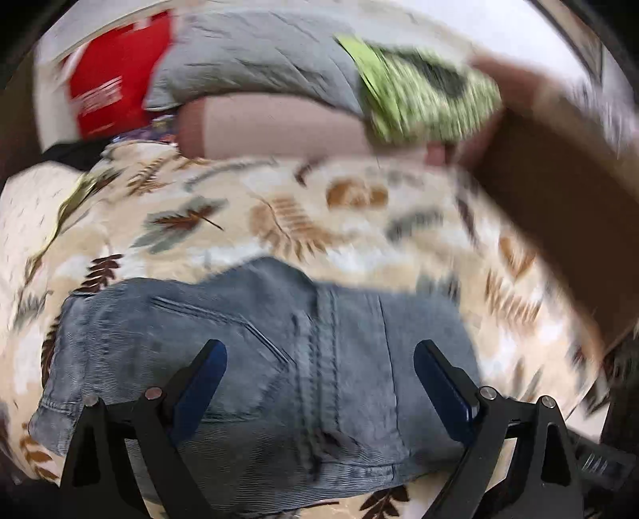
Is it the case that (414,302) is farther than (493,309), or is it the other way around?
(493,309)

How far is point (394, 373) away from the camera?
20.4cm

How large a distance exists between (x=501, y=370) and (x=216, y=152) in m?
0.730

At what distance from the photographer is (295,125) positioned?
54.0 cm

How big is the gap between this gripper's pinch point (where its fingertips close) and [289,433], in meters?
0.092

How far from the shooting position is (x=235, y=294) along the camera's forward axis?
0.238 meters

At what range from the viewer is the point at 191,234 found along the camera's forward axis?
12.19 inches

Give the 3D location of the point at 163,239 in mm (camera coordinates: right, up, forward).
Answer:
(-220, 48, 296)

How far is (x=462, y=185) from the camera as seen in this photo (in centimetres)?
61.0

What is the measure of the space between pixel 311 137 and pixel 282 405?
1.971 ft

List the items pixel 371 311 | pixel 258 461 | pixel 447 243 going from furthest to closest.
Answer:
pixel 447 243
pixel 371 311
pixel 258 461

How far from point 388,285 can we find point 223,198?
11.89 inches

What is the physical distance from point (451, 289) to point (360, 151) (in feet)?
1.529

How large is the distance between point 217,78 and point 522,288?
81.5 centimetres

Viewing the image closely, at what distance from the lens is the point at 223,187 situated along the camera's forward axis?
41.4cm

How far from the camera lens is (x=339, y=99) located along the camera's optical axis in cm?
50.7

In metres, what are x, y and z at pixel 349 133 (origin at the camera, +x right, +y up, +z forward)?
(0.081, 0.372, 0.568)

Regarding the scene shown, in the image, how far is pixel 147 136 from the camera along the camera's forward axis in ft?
1.543

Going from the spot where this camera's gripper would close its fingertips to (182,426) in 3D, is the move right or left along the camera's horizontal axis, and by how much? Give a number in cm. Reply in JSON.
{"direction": "left", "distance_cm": 4.5}

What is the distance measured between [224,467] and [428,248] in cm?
38.5

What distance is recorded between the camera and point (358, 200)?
0.441m

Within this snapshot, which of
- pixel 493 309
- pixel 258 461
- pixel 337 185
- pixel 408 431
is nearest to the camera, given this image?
pixel 258 461

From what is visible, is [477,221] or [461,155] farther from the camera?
[461,155]

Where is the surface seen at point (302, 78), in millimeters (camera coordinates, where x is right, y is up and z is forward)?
(-39, 478, 458)

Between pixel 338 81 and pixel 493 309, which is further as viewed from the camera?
pixel 338 81

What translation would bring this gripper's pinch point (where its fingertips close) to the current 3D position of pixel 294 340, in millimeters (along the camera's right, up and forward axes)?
(-23, -29, 95)

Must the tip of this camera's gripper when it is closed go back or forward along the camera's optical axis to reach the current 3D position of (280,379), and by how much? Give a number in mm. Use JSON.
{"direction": "forward", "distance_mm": 66}
